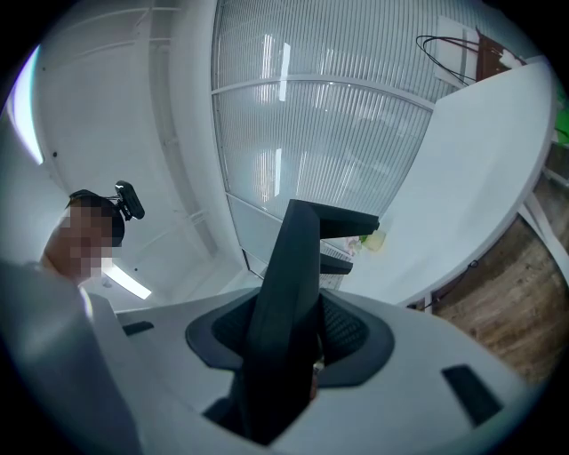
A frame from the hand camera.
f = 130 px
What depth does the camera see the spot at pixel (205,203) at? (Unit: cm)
205.8

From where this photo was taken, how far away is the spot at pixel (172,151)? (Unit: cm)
152.6

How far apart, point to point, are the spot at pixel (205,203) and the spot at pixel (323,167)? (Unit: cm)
204.8

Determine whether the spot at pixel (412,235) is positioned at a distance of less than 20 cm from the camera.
no

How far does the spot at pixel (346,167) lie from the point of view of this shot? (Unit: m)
0.703

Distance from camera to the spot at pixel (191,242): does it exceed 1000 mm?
yes

